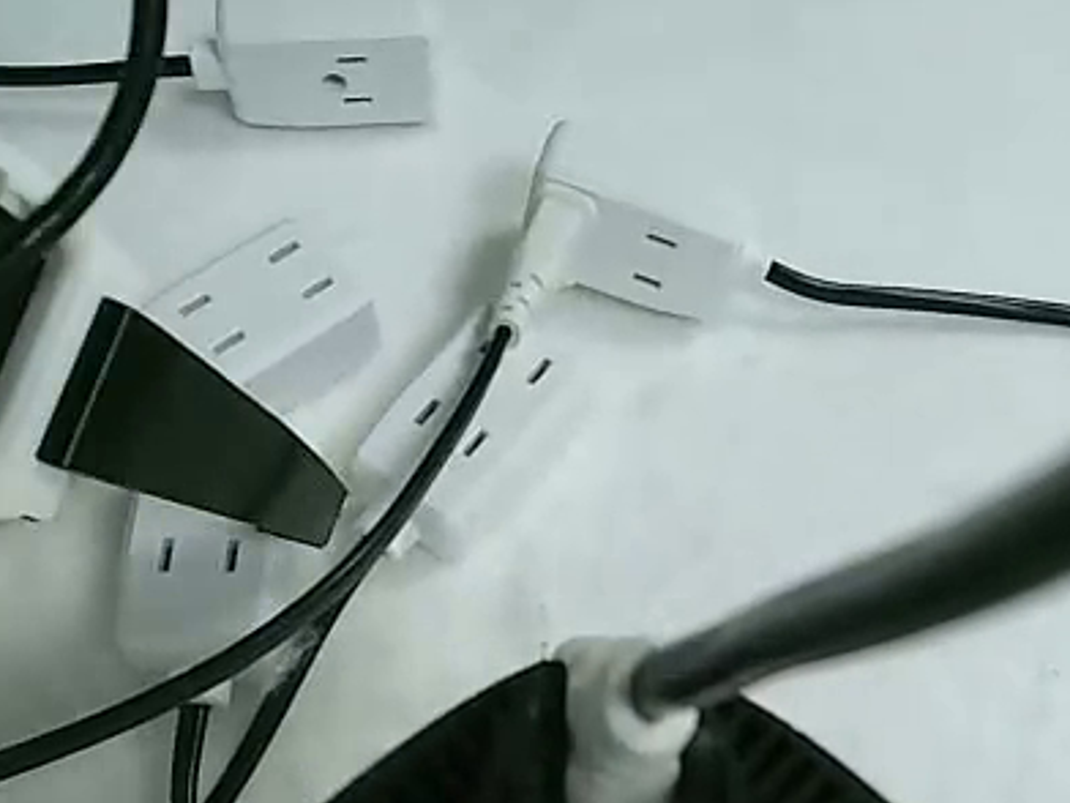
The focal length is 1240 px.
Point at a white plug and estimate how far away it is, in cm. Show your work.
Pixel: (601, 790)
Opposite edges: (570, 754), (682, 752)
Size in pixels = sqrt((682 - 570)^2 + (754 - 752)^2) = 112 px
True size ≈ 1.1 cm
Distance = focal length * true size / size in pixels = 1240 * 1.1 / 112 = 12.2 cm
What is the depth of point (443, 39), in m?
0.331
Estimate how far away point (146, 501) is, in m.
0.242
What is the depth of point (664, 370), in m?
0.288
